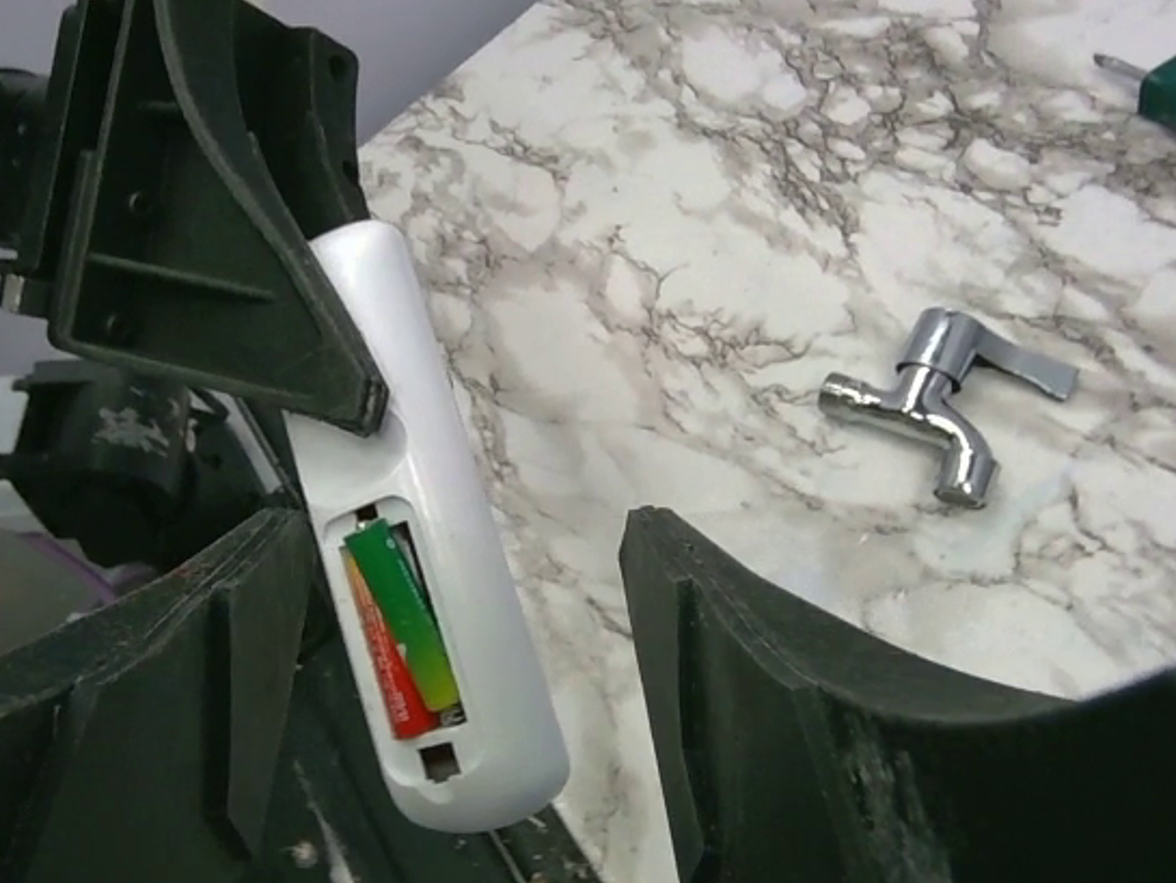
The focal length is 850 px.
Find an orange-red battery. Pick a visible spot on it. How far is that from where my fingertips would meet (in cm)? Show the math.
Where the fingertips would meet: at (465, 531), depth: about 14.9 cm
Orange-red battery: at (411, 717), depth: about 18.3 cm
Ahead = object depth - fingertip depth = 18.3 - 14.9 = 3.4 cm
Right of the fingertips: about -1.3 cm
Down from the fingertips: about 4.5 cm
Straight-line distance = sqrt(ahead^2 + right^2 + down^2) = sqrt(3.4^2 + (-1.3)^2 + 4.5^2) = 5.8 cm
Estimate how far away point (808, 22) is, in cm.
53.3
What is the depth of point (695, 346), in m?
0.44
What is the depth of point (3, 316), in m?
0.65
